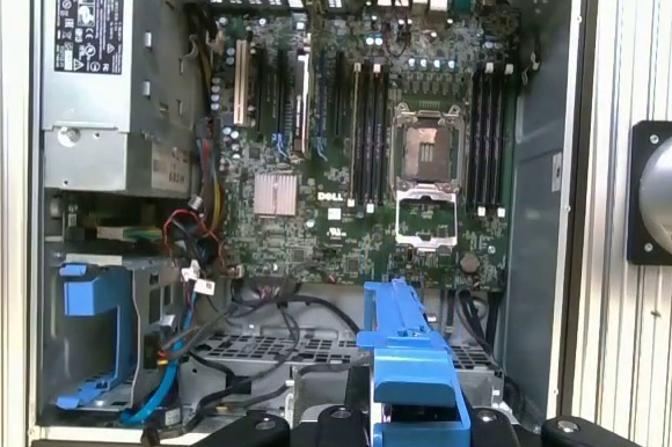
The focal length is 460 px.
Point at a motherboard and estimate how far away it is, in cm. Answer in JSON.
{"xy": [362, 127], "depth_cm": 48.8}
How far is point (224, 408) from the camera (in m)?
0.40
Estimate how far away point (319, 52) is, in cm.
47.1
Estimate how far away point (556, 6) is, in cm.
38.4
